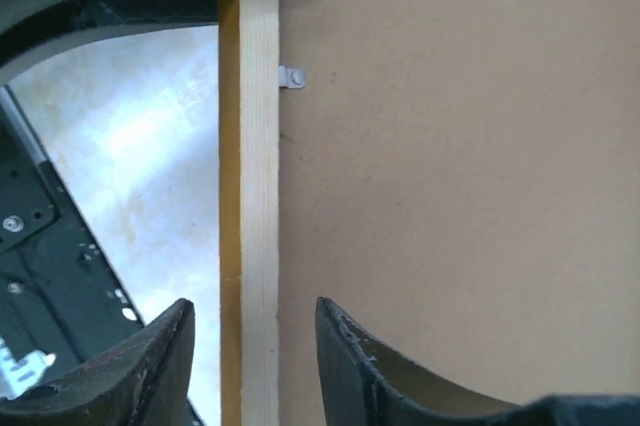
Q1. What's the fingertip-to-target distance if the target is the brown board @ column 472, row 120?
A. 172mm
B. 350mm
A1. A. 172mm

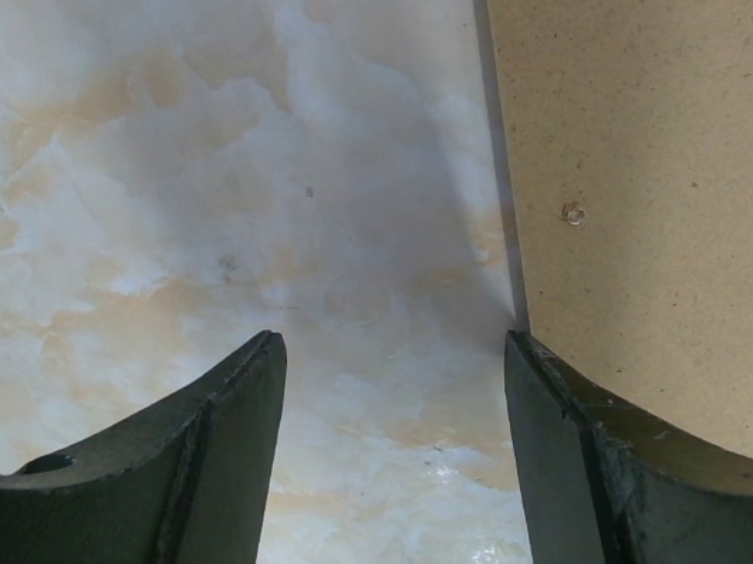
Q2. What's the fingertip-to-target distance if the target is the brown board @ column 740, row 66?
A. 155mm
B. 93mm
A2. B. 93mm

